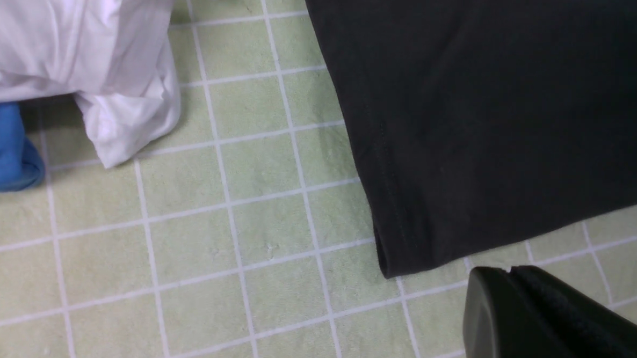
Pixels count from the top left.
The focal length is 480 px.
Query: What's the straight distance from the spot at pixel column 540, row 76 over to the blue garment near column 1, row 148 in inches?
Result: 13.0
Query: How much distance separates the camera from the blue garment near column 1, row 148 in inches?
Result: 9.3
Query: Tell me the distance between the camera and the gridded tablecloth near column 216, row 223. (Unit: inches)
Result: 11.4
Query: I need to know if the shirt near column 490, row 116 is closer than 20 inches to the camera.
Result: Yes
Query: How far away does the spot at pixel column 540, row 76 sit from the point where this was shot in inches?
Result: 13.4
